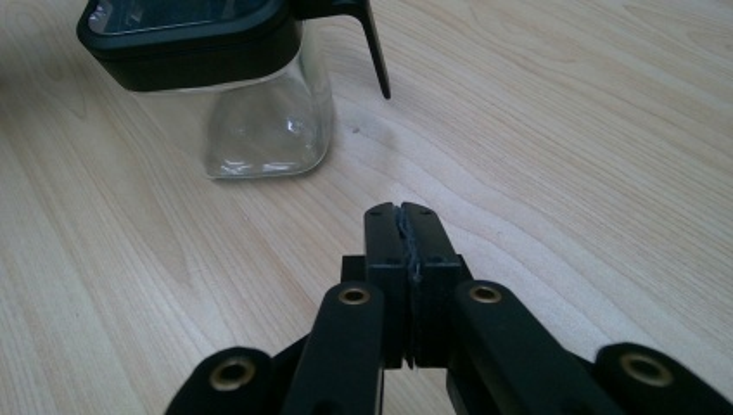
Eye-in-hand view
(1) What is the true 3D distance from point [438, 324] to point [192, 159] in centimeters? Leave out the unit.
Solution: 17.6
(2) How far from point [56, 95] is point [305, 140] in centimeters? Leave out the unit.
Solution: 17.8
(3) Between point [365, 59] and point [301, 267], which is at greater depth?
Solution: point [365, 59]
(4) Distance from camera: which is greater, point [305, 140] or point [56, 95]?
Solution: point [56, 95]
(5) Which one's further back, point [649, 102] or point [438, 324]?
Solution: point [649, 102]
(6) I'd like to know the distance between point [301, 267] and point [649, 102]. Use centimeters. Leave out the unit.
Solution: 19.6
